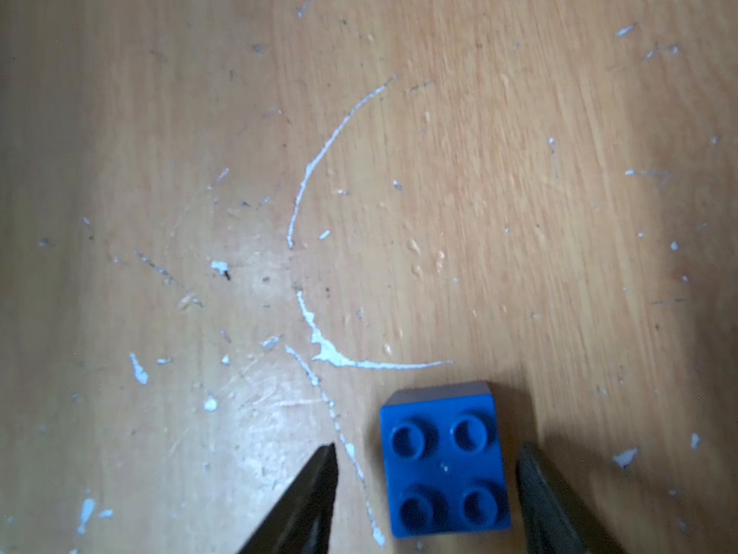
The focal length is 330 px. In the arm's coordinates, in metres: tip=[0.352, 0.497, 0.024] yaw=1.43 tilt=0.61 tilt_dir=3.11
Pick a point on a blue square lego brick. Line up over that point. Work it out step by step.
Blue square lego brick: pixel (443, 472)
Where the gripper would land: (420, 462)
Gap right in the picture ≈ 0.006 m
Gap up in the picture ≈ 0.000 m
Picture right, in the arm's axes = (cos(yaw), sin(yaw)) = (cos(1.43), sin(1.43)) = (0.140, 0.990)
Picture up, in the arm's axes = (-sin(yaw), cos(yaw)) = (-0.990, 0.140)
Move = gap right × picture right + gap up × picture up = 0.006 × (0.140, 0.990) + 0.000 × (-0.990, 0.140) = (0.001, 0.006) m
Target = tip + move = (0.352, 0.497) + (0.001, 0.006) = (0.353, 0.503) m
Length of the move = √(0.001² + 0.006²) = 0.006 m
Lined up already (within 0.02 m)? 0.006 < 0.02, so yes
